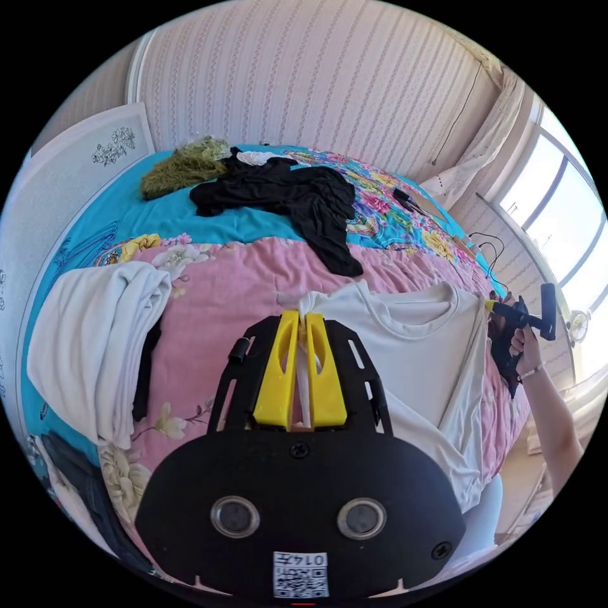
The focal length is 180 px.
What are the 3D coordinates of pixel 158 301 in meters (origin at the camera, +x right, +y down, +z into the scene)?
(-0.279, -0.018, 0.269)

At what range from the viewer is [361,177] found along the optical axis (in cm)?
92.6

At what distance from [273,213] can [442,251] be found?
0.802 meters

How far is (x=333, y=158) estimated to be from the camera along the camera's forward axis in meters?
1.068

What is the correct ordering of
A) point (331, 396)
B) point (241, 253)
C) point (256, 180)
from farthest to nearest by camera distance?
point (256, 180), point (241, 253), point (331, 396)

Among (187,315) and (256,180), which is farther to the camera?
(256,180)

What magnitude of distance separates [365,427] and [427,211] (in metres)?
1.422

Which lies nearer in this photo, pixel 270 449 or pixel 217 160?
pixel 270 449

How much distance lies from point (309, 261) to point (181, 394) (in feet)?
1.270

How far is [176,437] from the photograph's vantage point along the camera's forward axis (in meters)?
0.197

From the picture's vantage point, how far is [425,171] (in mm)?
1290

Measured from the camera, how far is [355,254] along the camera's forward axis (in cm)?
47.4

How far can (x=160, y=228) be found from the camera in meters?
0.397

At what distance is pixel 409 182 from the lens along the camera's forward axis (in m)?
1.274

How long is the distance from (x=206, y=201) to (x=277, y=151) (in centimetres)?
89.0

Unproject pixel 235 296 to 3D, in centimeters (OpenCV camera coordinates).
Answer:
(-13.7, -2.8, 33.4)

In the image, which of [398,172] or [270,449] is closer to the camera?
[270,449]

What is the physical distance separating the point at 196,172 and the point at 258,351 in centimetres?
88.5

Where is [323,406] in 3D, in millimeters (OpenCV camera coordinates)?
(7, 38, 64)

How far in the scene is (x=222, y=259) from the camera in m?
0.375

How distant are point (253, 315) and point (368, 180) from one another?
1157mm

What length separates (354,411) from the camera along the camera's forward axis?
0.062 metres

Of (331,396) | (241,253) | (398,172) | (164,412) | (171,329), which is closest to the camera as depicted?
(331,396)
